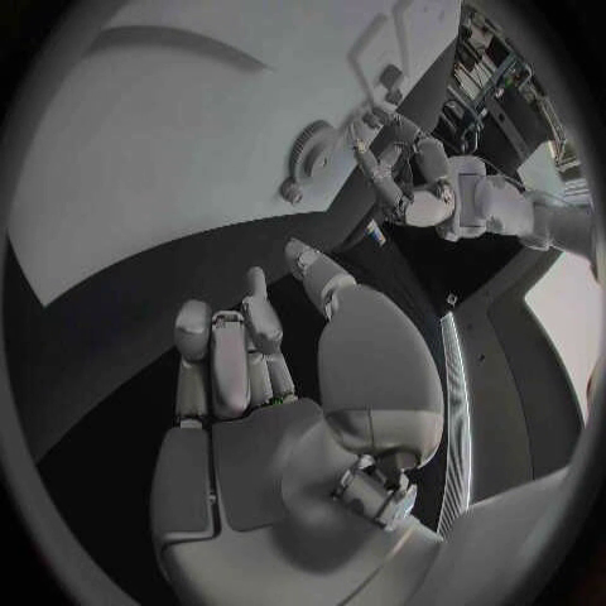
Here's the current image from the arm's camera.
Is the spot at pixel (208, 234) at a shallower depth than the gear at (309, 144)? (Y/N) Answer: N
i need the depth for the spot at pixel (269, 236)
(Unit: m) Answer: I'd say 0.275 m.
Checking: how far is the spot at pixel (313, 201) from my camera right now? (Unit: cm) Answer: Its depth is about 27.9 cm.
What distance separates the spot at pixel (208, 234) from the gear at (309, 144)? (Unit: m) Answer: Somewhere around 0.134 m.
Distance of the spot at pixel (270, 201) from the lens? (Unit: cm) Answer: Looks like 19.4 cm.
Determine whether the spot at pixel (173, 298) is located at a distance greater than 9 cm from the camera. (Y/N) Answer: Y
